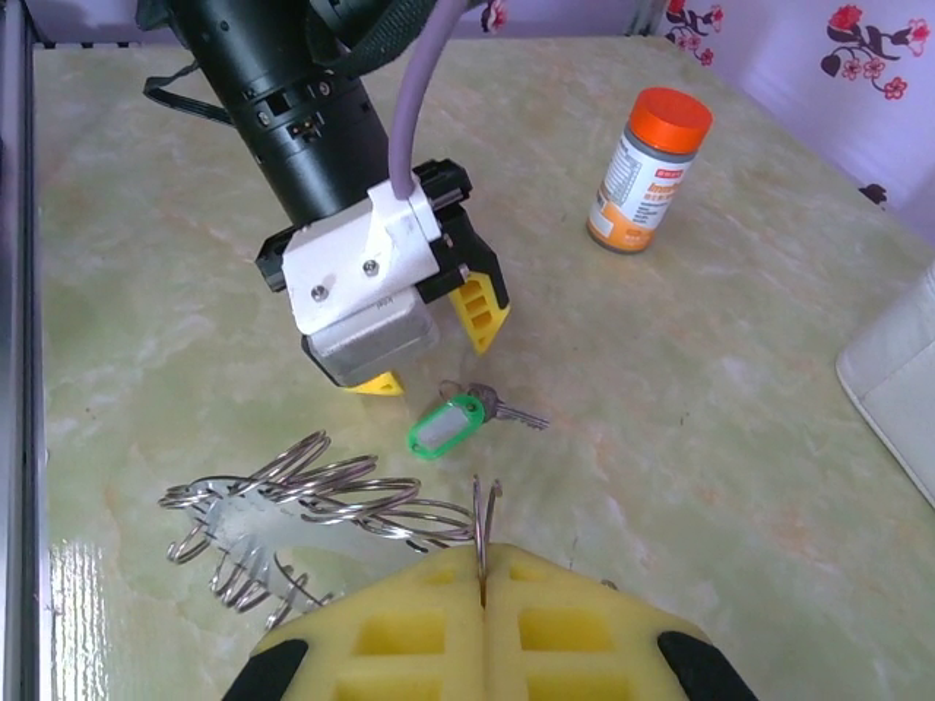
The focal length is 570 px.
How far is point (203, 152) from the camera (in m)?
0.431
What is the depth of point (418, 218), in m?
0.181
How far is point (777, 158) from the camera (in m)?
0.586
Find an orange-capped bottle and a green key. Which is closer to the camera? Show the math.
Orange-capped bottle: at (666, 127), depth ≈ 36.0 cm
Green key: at (456, 419), depth ≈ 31.2 cm
Comparison: 31.2 < 36.0
Answer: green key
